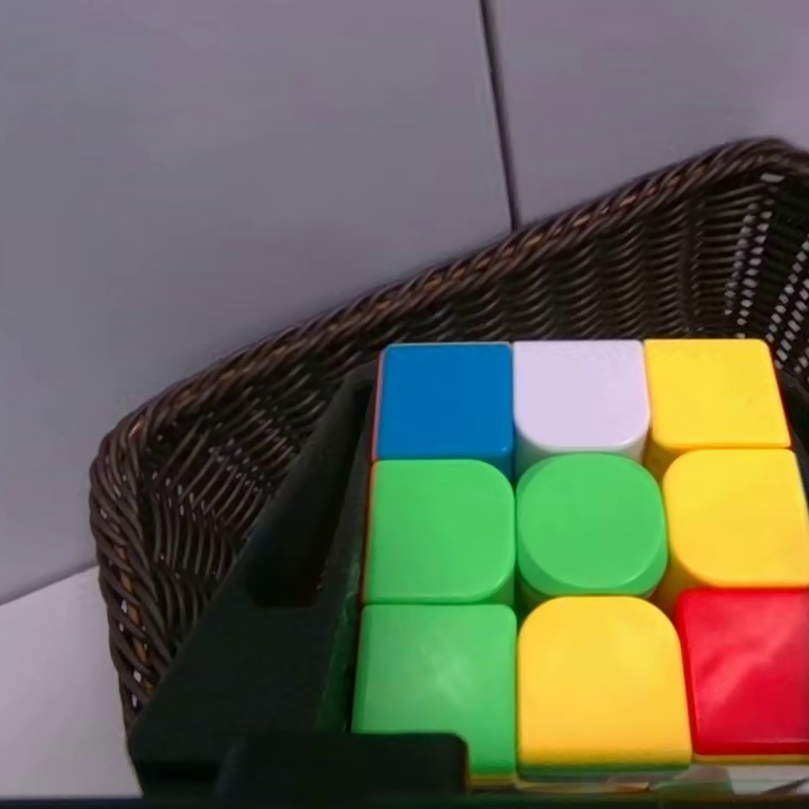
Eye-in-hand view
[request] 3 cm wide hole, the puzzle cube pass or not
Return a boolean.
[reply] true
